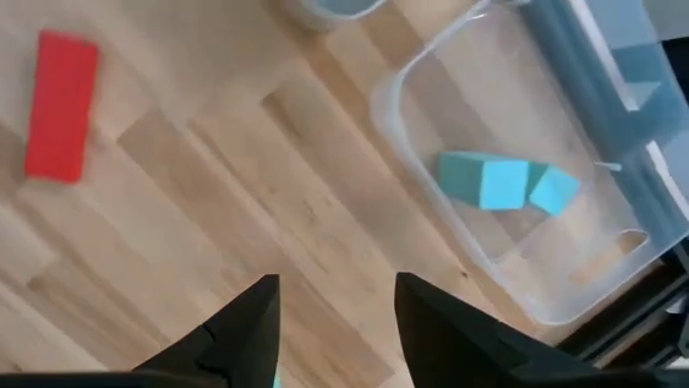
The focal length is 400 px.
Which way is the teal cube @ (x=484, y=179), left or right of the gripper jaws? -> Right.
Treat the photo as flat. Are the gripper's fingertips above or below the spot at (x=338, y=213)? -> Below.
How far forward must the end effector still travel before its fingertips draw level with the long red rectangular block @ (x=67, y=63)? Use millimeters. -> About 167 mm.
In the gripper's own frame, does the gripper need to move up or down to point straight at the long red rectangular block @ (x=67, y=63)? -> Up.
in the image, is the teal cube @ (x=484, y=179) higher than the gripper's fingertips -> Yes.
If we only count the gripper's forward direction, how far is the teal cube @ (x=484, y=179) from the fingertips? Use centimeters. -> About 14.1 cm.
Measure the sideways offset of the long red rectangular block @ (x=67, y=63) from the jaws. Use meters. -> 0.158 m to the left.
